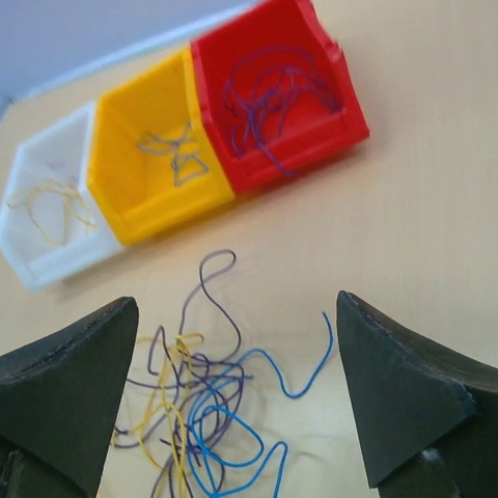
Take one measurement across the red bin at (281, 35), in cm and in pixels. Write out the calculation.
True size ≈ 12.0 cm
Edge pixels: (204, 125), (343, 59)
Apparent size = sqrt((343 - 204)^2 + (125 - 59)^2) = 154 px
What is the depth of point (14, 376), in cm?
7.7
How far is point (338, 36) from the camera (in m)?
0.443
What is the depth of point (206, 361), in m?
0.317
